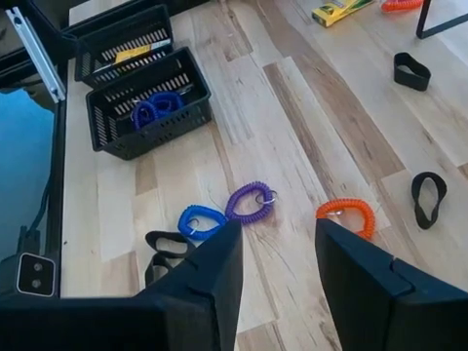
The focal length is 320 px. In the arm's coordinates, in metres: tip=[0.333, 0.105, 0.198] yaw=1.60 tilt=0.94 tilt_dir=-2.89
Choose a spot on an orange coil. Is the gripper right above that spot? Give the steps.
Orange coil: at (336, 205)
Where the gripper would land: (335, 314)
Error right in the picture ≈ 0.015 m
Error up in the picture ≈ 0.103 m
Picture right, in the arm's axes = (cos(yaw), sin(yaw)) = (cos(1.60), sin(1.60)) = (-0.029, 1.000)
Picture up, in the arm's axes = (-sin(yaw), cos(yaw)) = (-1.000, -0.029)
Move = error right · picture right + error up · picture up = 0.015 · (-0.029, 1.000) + 0.103 · (-1.000, -0.029) = (-0.103, 0.012) m
Goal = tip + move = (0.333, 0.105) + (-0.103, 0.012) = (0.230, 0.117) m
Length of the move = √((-0.103)² + 0.012²) = 0.104 m
Lined up (within 0.02 m)? 0.104 ≥ 0.02, so no
